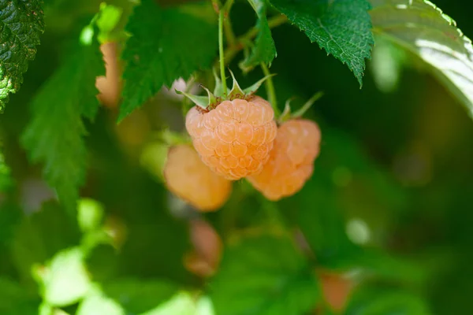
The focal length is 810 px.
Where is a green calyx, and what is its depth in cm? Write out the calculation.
Pixel: (221, 94)
Edges: (176, 92), (273, 75)
Apparent size = sqrt((273 - 176)^2 + (92 - 75)^2) = 98 px
Physical size: about 2.3 cm
Depth = focal length * physical size / apparent size = 810 * 2.3 / 98 = 19.0 cm
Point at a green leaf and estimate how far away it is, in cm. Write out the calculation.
Pixel: (65, 122)
Edges: (59, 199), (78, 45)
Apparent size = sqrt((78 - 59)^2 + (199 - 45)^2) = 155 px
Physical size: about 4.0 cm
Depth = focal length * physical size / apparent size = 810 * 4.0 / 155 = 20.9 cm
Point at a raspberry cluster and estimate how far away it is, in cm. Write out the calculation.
Pixel: (240, 150)
Edges: (169, 159), (320, 138)
Apparent size = sqrt((320 - 169)^2 + (159 - 138)^2) = 152 px
Physical size: about 3.5 cm
Depth = focal length * physical size / apparent size = 810 * 3.5 / 152 = 18.7 cm
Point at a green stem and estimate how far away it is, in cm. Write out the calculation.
Pixel: (221, 51)
Edges: (220, 10), (224, 95)
Apparent size = sqrt((224 - 220)^2 + (95 - 10)^2) = 85 px
Physical size: about 1.9 cm
Depth = focal length * physical size / apparent size = 810 * 1.9 / 85 = 18.1 cm
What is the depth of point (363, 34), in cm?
17.9
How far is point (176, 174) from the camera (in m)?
0.213
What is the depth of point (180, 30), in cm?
20.3
